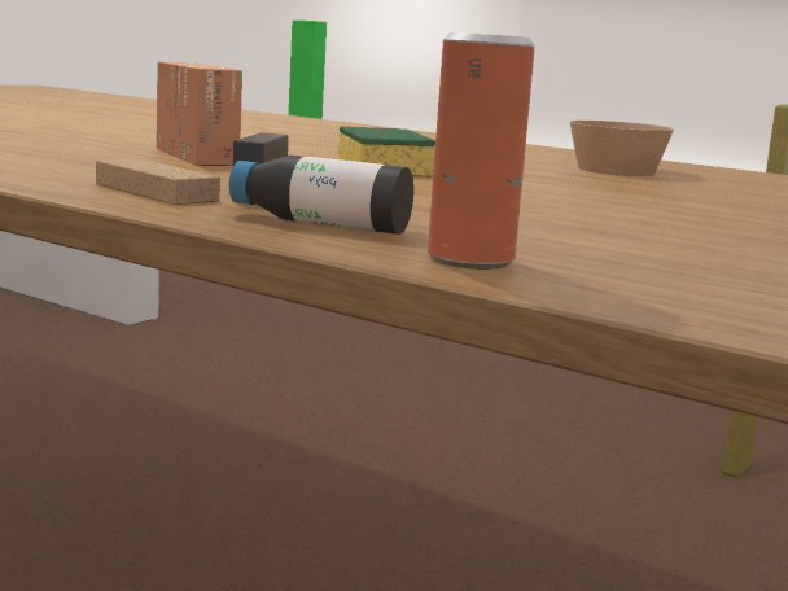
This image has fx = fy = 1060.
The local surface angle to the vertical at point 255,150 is 0 deg.
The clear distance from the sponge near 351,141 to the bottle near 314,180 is 9.6 inches.
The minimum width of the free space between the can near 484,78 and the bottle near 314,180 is 1.8 inches.
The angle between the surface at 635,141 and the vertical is 16 deg.
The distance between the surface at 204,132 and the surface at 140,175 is 7.8 inches.
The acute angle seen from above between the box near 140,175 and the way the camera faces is 47 deg.
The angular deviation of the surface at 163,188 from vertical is 0 deg.
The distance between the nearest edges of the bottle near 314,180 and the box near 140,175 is 1.6 inches.
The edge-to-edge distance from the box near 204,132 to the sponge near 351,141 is 4.3 inches.
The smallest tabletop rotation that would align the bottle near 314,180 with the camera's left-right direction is 19 deg.
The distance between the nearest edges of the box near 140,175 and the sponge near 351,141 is 8.5 inches.
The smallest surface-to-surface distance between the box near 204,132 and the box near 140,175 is 4.8 inches.
